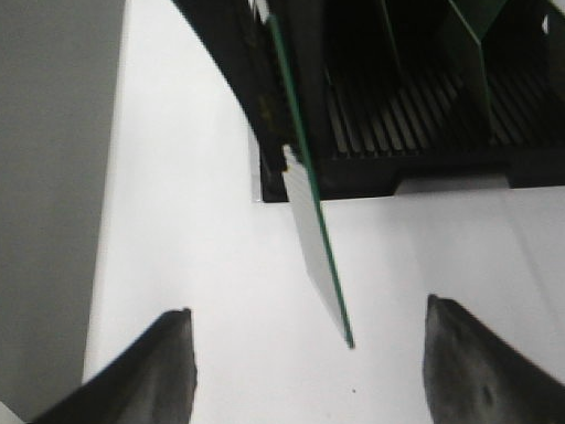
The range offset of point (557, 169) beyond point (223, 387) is 8.4 cm.
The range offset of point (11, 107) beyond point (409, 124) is 109.9 cm.
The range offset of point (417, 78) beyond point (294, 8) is 28.7 cm.
